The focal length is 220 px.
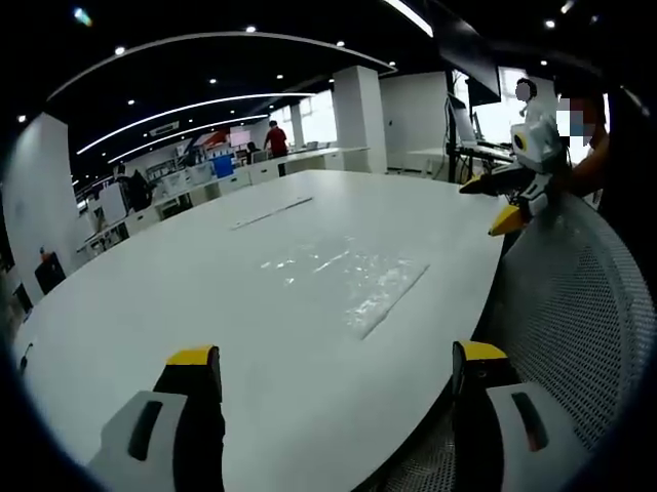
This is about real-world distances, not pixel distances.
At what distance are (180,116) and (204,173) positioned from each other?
4.24 meters

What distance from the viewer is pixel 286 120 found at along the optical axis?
5.77m

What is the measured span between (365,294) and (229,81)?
534.4cm

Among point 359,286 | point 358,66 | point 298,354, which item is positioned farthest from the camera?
point 358,66

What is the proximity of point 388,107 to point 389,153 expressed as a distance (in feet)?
3.85

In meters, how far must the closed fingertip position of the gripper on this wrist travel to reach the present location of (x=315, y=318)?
0.14

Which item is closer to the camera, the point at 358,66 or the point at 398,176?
the point at 398,176

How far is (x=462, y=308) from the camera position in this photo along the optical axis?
9.04 inches

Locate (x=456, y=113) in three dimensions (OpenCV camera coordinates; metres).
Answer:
(0.554, -0.605, 0.729)

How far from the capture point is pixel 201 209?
896mm

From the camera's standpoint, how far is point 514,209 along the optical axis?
194 millimetres

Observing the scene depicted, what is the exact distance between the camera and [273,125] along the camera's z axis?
3992 millimetres

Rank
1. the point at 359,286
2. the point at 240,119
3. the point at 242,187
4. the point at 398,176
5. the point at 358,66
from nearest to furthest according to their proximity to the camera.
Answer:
1. the point at 359,286
2. the point at 398,176
3. the point at 242,187
4. the point at 358,66
5. the point at 240,119

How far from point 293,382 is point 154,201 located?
2560mm

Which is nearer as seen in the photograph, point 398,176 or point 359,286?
point 359,286

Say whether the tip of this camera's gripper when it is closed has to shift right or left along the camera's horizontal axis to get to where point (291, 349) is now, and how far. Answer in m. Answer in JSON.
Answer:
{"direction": "left", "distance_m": 0.044}

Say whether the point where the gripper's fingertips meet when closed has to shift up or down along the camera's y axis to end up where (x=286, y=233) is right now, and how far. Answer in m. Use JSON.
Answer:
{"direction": "up", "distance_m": 0.082}

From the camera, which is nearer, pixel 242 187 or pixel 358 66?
pixel 242 187

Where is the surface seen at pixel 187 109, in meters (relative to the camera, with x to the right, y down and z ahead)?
(-3.771, -3.547, 3.768)

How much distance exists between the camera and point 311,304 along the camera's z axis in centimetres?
27.6

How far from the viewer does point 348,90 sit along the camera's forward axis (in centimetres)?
355.9

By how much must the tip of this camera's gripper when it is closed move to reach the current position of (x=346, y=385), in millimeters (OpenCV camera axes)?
(14, 77, 46)

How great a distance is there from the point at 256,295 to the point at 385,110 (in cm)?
540.7

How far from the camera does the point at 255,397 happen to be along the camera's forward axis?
6.33 inches

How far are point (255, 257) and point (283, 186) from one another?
2.280 ft

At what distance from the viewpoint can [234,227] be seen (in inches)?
23.13

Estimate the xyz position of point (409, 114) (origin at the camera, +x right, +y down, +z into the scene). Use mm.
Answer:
(1683, -2974, 3999)
